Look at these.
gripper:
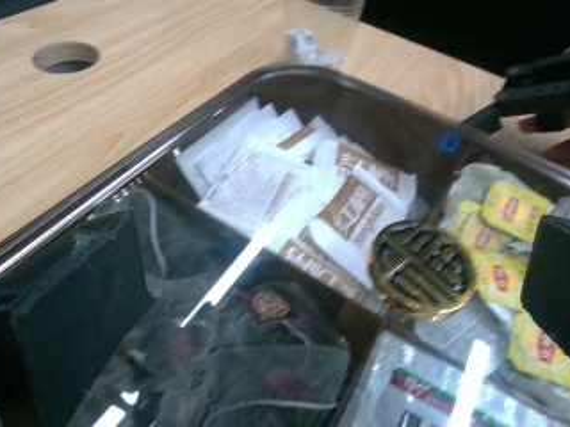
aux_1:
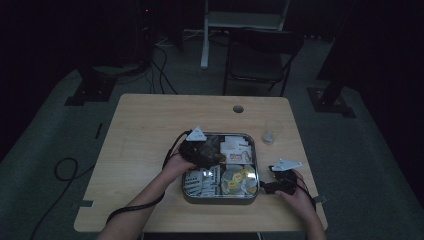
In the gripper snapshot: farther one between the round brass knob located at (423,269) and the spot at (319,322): The spot at (319,322)
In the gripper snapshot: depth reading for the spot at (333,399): 11.9 cm
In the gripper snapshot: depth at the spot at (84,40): 33.5 cm
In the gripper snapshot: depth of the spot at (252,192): 19.9 cm
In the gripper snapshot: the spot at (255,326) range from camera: 14.8 cm
